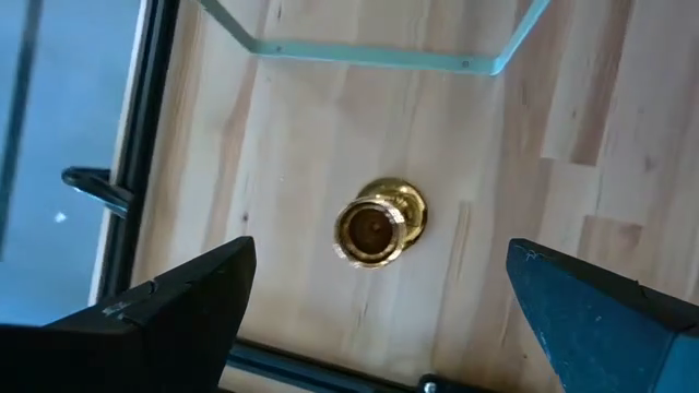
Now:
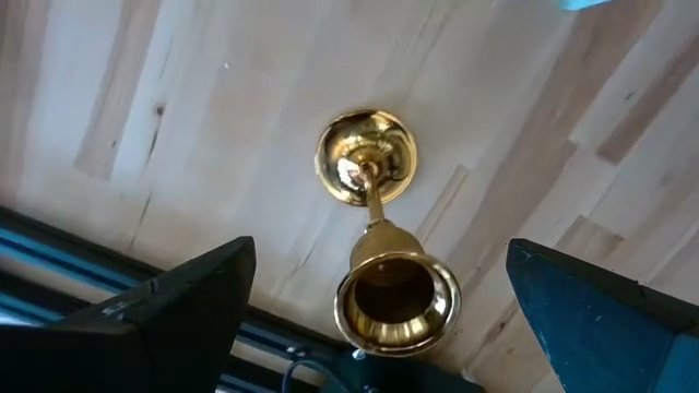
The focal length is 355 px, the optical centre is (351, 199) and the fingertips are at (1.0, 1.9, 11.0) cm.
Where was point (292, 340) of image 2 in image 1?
[364, 385]
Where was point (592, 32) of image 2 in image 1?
[521, 84]
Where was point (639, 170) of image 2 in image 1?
[620, 164]
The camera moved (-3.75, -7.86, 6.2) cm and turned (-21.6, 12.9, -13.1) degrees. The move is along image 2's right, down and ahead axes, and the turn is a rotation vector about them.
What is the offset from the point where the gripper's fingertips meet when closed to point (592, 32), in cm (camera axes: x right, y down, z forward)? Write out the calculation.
Match in image 1: (521, 84)
Lens distortion: small
Corrected for the turn = (521, 84) rotated by (21.6, -12.9, 13.1) degrees = (492, -31)
Parallax in x = 492 - 592 = -100 px
Pixels from centre = 492 - 351 = 141 px
Depth = (focal length * move right - pixels from centre * move ahead) / parallax = (355 * (-3.75) - 141 * 6.2) / (-100) = (-1331.25 - 874.2) / (-100) = -2205.45 / (-100) = 22.1 cm
Right of the camera ≈ 15.2 cm
Down from the camera ≈ -10.5 cm
From the fingertips = (right, down, depth) - fingertips = (15.2, -10.5, 22.1) - (1.0, 1.9, 11.0) = (14.2, -12.4, 11.1) cm
If I closed now, would that point be between the fingertips? no
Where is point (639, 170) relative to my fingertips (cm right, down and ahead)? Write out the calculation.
Match in image 1: (620, 164)
Lens distortion: small
Corrected for the turn = (620, 164) rotated by (21.6, -12.9, 13.1) degrees = (541, 86)
Parallax in x = 541 - 639 = -98 px
Pixels from centre = 541 - 351 = 190 px
Depth = (focal length * move right - pixels from centre * move ahead) / parallax = (355 * (-3.75) - 190 * 6.2) / (-98) = (-1331.25 - 1178) / (-98) = -2509.25 / (-98) = 25.6 cm
Right of the camera ≈ 21.1 cm
Down from the camera ≈ -2.1 cm
From the fingertips = (right, down, depth) - fingertips = (21.1, -2.1, 25.6) - (1.0, 1.9, 11.0) = (20.1, -4.0, 14.6) cm
If I closed now, would that point be between the fingertips? no
